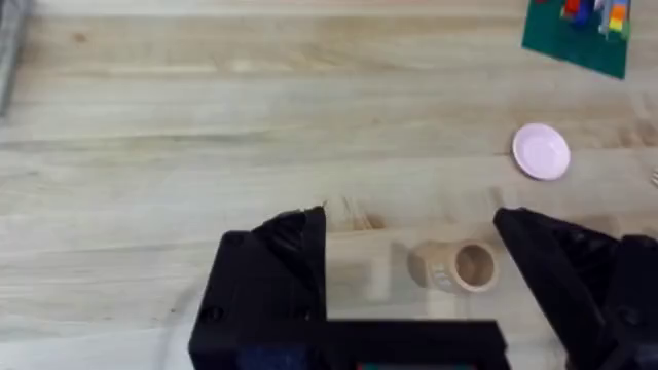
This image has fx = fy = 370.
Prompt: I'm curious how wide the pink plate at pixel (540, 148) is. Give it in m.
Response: That'd be about 0.079 m.

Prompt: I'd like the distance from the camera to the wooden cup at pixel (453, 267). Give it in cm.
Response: 40.1 cm or so.

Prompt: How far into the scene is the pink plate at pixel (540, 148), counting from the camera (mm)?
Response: Estimated at 509 mm.

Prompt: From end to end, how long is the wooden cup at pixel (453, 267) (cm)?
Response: I'd guess 10.0 cm.

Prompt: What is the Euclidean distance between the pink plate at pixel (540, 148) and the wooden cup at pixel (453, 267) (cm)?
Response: 23.4 cm or so.

